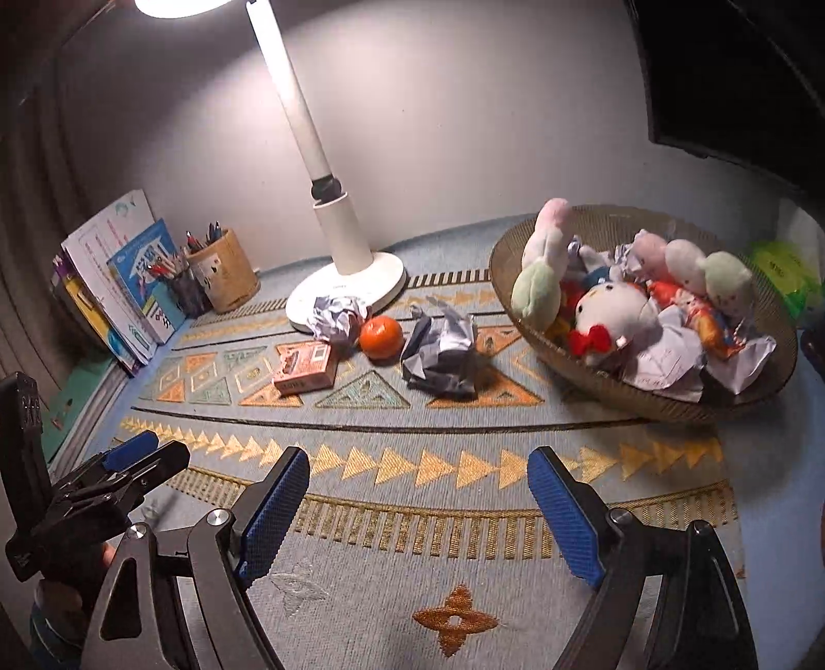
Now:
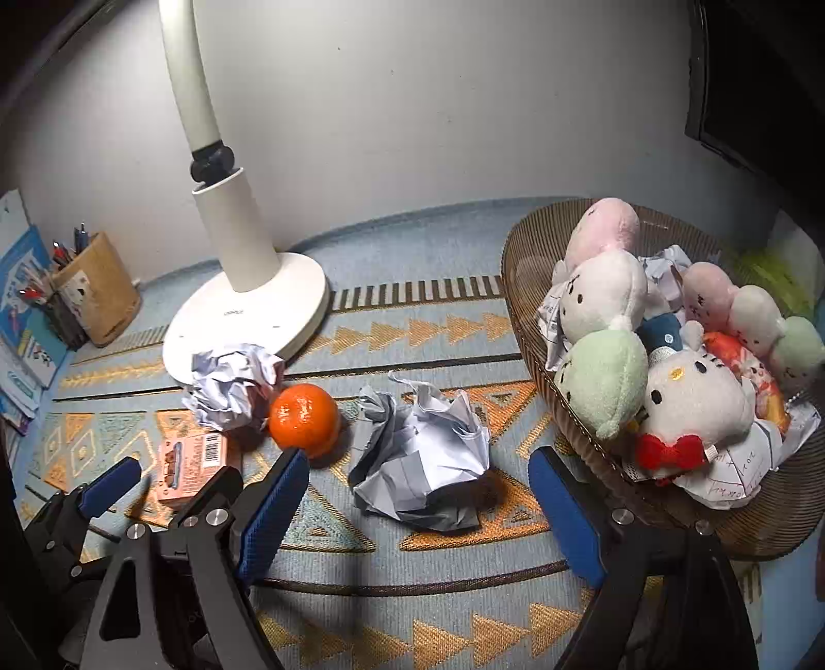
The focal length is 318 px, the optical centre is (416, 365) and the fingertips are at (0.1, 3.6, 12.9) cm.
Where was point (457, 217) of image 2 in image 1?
[498, 228]
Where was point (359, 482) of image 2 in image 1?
[406, 358]
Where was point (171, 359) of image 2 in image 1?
[293, 312]
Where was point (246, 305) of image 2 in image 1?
[348, 282]
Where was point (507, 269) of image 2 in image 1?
[498, 256]
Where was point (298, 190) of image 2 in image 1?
[385, 209]
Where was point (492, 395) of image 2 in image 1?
[500, 331]
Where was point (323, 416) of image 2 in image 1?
[392, 330]
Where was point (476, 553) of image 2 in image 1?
[472, 413]
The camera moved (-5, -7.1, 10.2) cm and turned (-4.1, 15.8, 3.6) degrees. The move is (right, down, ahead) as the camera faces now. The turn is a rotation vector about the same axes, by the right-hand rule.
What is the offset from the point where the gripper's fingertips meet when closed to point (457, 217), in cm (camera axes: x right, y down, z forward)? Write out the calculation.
Match in image 1: (498, 228)
Lens distortion: too large to triangulate
Depth by eye ≈ 28.8 cm
Right of the camera ≈ 4.0 cm
Down from the camera ≈ -14.6 cm
From the fingertips = (right, down, depth) − fingertips = (4.0, -14.6, 28.8) − (0.1, 3.6, 12.9) = (3.9, -18.2, 15.9) cm
Would closing now pinch that exact spot? no
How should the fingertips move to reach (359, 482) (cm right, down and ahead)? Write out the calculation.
Match in image 1: (406, 358)
Lens distortion: small
With the camera's turn undone = (406, 358) rotated by (4.1, -15.8, -3.6) degrees = (314, 338)
Shift in y = 338 − 482 = -144 px
Pixels from centre = 338 − 365 = -27 px
Depth = (focal length × move down − pixels from centre × move ahead) / shift = (318 × (-7.1) − (-27) × 10.2) / (-144) = (-2257.8 − (-275.4)) / (-144) = -1982.4 / (-144) = 13.8 cm
Right of the camera ≈ -2.6 cm
Down from the camera ≈ 5.4 cm
From the fingertips = (right, down, depth) − fingertips = (-2.6, 5.4, 13.8) − (0.1, 3.6, 12.9) = (-2.7, 1.8, 0.9) cm
Would closing now pinch that exact spot? no
